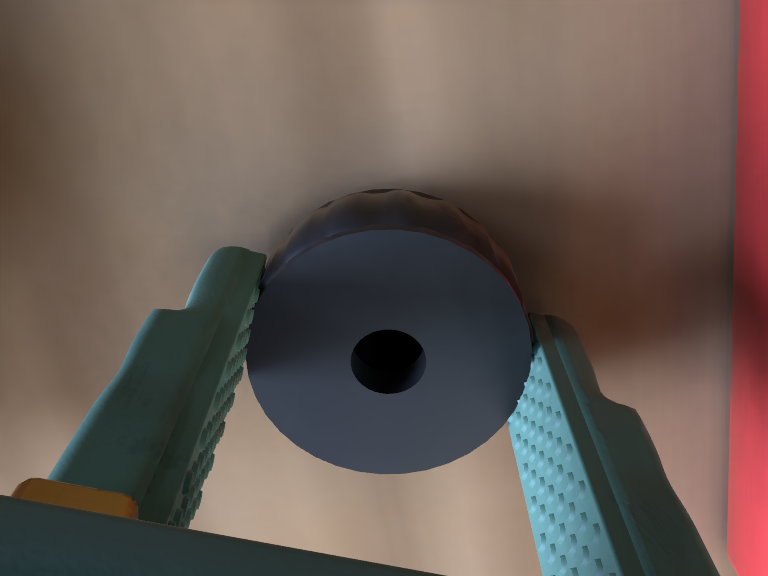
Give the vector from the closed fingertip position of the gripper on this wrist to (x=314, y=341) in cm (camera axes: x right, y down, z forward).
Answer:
(-1.4, 0.3, -1.5)

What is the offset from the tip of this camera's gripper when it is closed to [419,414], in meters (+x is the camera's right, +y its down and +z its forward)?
(0.006, 0.017, -0.008)

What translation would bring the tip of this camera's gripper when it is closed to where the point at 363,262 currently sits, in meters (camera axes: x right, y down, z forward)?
(-0.005, -0.012, -0.022)

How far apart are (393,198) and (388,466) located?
2.15 inches

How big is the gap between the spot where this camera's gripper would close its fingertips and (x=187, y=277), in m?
0.04

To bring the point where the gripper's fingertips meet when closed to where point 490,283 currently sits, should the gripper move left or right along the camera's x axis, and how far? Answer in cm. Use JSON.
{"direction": "right", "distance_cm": 1.8}

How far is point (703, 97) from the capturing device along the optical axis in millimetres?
139

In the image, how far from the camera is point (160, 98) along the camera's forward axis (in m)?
0.14

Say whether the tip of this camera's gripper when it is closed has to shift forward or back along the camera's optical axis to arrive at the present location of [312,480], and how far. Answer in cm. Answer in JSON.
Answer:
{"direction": "forward", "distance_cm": 2.8}

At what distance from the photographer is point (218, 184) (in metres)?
0.15

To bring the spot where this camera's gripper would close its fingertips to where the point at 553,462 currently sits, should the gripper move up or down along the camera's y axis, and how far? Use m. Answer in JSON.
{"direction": "down", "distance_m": 0.021}

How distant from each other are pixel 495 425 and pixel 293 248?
5.3cm

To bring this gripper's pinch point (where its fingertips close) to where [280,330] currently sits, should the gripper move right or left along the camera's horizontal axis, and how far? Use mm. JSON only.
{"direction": "left", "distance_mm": 20}

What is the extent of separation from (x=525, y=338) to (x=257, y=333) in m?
0.05

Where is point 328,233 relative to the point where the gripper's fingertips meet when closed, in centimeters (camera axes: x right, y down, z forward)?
(-1.1, -1.7, -2.2)

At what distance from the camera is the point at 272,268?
5.35 inches

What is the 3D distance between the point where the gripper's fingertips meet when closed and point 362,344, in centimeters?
1.3

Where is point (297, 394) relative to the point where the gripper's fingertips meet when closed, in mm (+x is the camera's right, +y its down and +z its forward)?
(-18, 13, -10)

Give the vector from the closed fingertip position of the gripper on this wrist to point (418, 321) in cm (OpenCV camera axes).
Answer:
(0.5, -0.1, -1.7)

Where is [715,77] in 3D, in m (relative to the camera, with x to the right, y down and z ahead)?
(0.062, -0.039, 0.137)
